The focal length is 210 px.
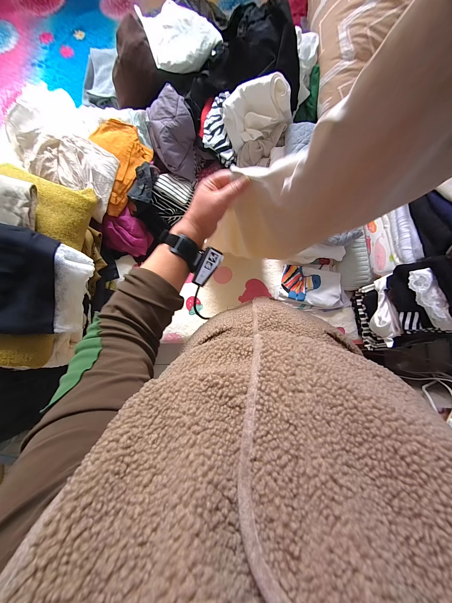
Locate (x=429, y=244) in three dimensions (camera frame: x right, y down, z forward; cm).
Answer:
(63.3, -17.7, 65.3)

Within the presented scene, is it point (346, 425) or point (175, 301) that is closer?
point (346, 425)

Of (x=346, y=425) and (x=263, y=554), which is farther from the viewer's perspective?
(x=346, y=425)

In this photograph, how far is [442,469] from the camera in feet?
0.402

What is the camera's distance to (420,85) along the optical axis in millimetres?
208

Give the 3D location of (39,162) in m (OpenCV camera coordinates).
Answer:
(-0.641, -0.478, 0.724)

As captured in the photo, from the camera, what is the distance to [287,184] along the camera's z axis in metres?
0.326

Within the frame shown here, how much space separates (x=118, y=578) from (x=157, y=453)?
0.053 metres

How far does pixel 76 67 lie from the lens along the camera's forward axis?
1.027 m

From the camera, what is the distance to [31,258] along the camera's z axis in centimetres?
51.2

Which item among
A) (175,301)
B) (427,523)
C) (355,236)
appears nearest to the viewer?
(427,523)

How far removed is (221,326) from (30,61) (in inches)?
67.13

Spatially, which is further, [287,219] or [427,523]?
[287,219]

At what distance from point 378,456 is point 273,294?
80.8 centimetres

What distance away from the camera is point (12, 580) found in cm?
9.6

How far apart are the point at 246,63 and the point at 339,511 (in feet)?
3.677

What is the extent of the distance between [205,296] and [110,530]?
82.3 centimetres

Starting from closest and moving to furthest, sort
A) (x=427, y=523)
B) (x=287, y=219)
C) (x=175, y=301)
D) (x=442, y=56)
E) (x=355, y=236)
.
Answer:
(x=427, y=523) < (x=442, y=56) < (x=175, y=301) < (x=287, y=219) < (x=355, y=236)

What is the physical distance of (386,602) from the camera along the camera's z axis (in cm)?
9.2

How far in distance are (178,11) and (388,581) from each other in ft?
4.697

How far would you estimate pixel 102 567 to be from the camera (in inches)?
4.16

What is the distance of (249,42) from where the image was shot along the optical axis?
0.706 m

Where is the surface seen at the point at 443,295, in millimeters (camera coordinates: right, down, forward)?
(646, -17, 626)
